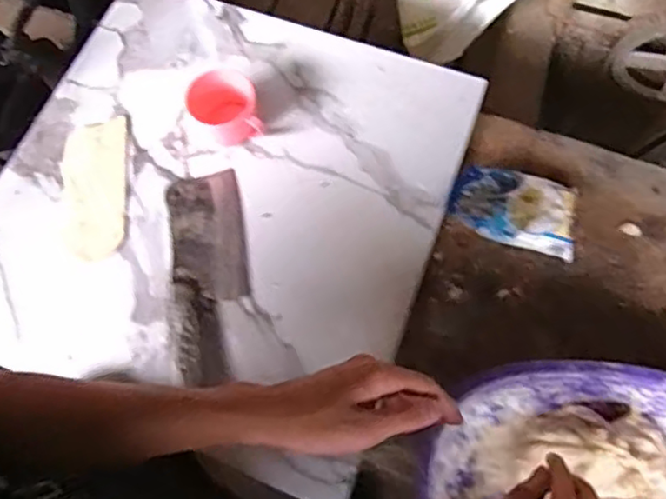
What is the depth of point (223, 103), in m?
0.702
